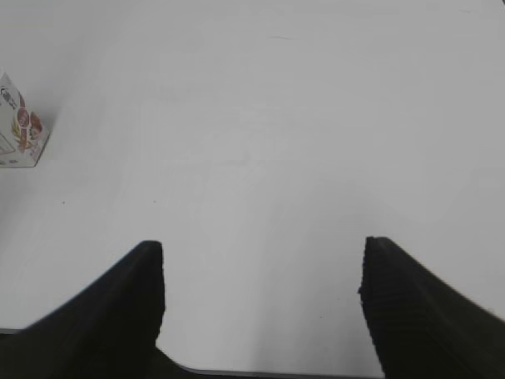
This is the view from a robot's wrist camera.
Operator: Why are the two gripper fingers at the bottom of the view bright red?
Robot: They are black, not red.
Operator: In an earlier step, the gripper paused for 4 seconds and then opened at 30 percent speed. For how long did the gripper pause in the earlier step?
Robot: 4 seconds.
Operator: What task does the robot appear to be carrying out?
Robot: Apparently approaching a small printed item to pick it up.
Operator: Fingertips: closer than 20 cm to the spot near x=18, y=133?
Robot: nope
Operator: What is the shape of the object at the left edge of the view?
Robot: It appears boxy, with flat sides and a slanted top.
